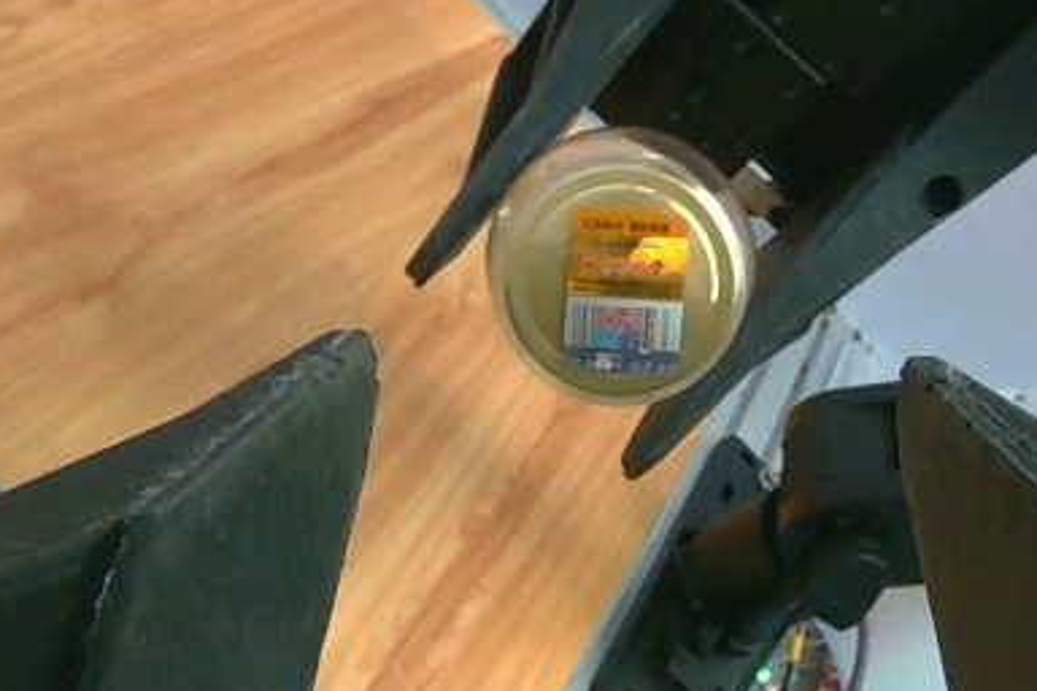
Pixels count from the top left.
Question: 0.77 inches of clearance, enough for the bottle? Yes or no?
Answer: no

